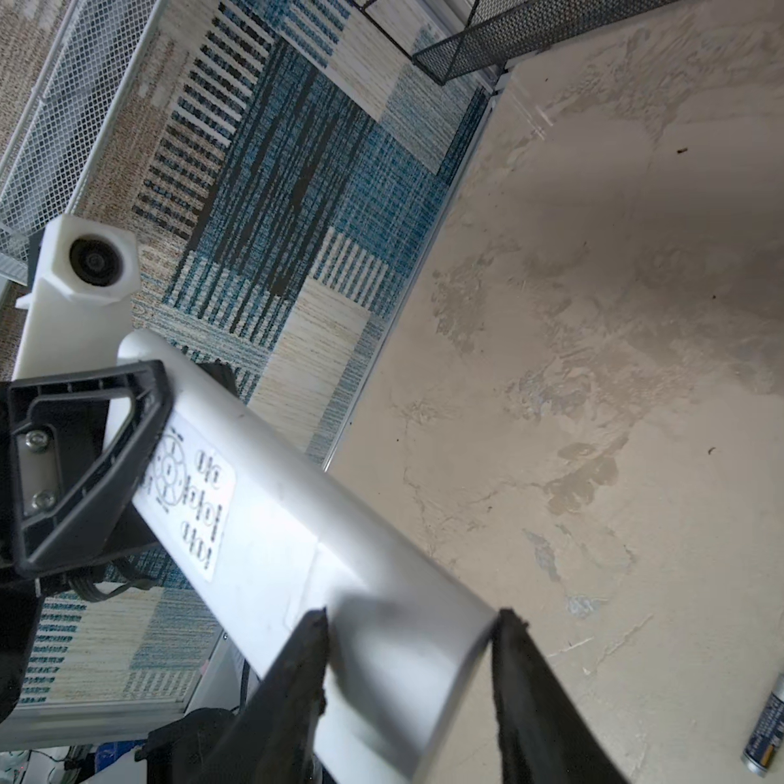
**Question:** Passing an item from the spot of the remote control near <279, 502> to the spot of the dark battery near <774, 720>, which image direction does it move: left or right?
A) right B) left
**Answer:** A

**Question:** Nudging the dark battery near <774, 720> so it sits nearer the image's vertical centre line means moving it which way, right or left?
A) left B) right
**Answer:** A

